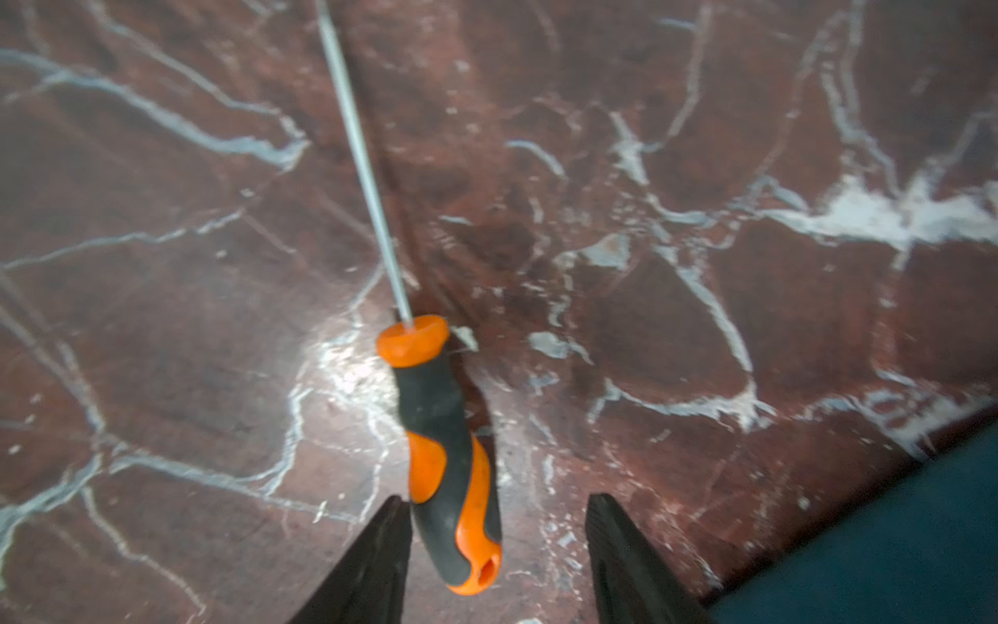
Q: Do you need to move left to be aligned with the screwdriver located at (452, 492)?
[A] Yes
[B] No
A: [A]
